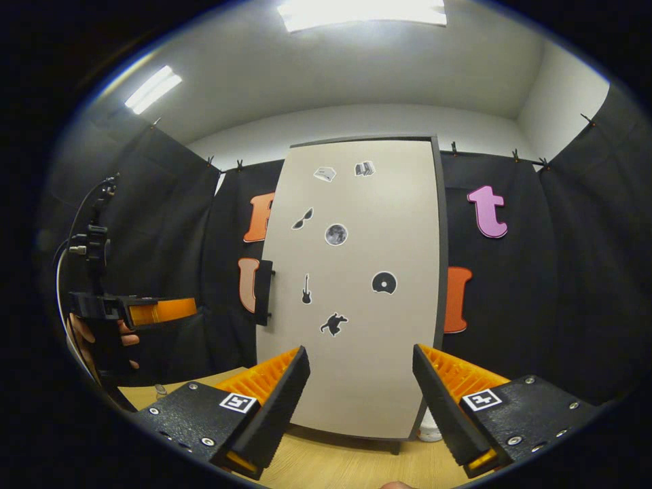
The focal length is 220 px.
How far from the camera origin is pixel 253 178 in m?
0.91

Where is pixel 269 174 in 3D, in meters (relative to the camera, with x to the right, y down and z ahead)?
(-0.262, -0.354, 0.909)

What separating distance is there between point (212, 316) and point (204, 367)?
35.3 centimetres

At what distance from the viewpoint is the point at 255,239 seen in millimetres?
843

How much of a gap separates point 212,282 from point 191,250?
202 mm

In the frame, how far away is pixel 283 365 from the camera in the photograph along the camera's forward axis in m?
0.11

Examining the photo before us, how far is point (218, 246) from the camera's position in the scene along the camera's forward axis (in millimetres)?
857

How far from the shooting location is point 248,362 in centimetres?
78.9

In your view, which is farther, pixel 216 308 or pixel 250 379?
pixel 216 308

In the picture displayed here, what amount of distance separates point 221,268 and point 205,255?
11.3 centimetres

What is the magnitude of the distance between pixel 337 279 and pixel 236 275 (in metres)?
0.60

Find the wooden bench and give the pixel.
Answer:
(343, 466)

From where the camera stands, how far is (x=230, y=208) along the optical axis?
888 mm

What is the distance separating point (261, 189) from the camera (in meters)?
0.89

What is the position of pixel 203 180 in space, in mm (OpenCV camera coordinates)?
(-634, -361, 936)

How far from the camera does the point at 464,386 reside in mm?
65

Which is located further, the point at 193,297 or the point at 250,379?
the point at 193,297
